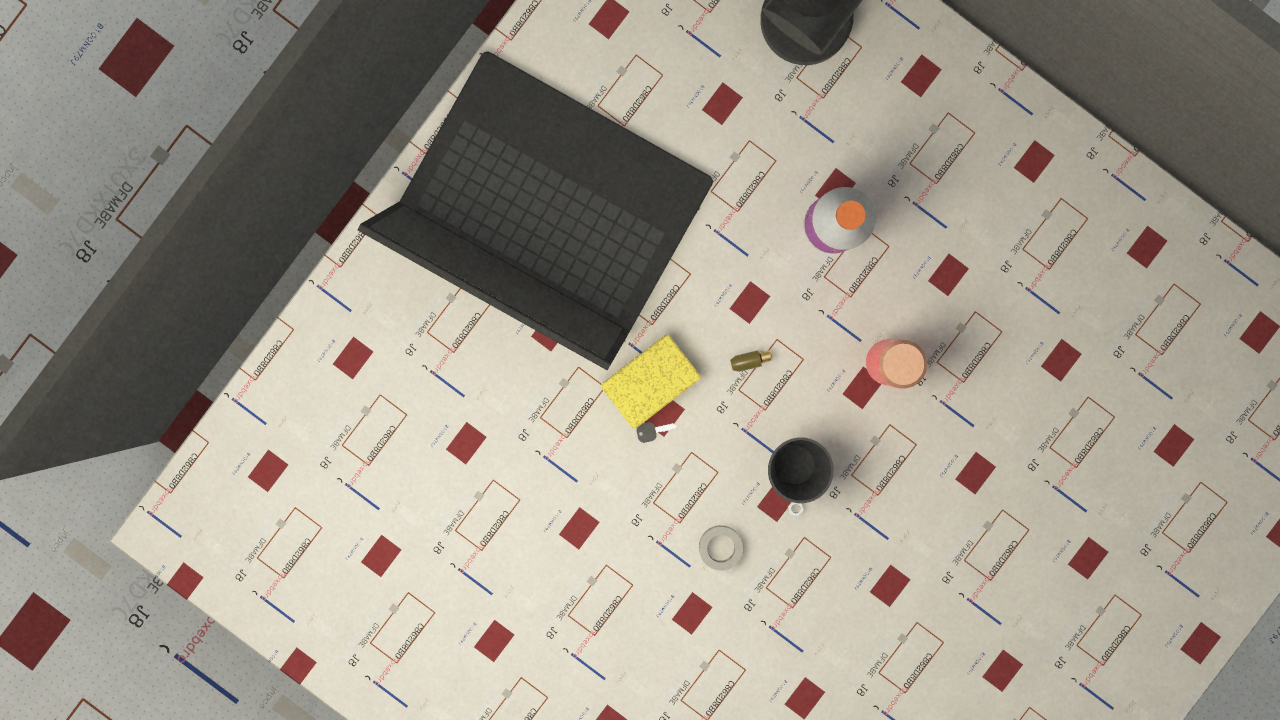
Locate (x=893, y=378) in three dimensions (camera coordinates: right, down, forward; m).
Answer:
(0.276, 0.020, 2.192)

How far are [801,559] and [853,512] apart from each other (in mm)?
81

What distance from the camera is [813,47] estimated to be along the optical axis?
2.173m

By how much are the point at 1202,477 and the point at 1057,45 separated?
535 mm

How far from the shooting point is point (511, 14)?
231.8 cm

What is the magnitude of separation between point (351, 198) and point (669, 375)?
3.026 feet

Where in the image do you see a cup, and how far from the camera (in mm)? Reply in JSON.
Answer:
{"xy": [800, 470], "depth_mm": 2323}

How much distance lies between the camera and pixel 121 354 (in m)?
2.416

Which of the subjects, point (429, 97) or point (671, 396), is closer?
point (671, 396)

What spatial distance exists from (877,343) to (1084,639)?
42.1cm

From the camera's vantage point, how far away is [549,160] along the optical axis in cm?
230.9

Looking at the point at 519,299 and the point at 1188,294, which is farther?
the point at 1188,294

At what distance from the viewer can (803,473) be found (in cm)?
232.4

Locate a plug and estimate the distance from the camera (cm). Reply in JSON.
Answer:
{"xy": [750, 360], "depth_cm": 230.6}

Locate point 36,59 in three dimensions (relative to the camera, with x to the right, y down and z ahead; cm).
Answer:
(-90.9, -45.3, 303.4)

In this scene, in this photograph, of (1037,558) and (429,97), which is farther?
(429,97)

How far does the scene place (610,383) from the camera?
228.7 cm

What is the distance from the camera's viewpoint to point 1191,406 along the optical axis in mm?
2326

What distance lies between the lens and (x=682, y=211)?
90.96 inches
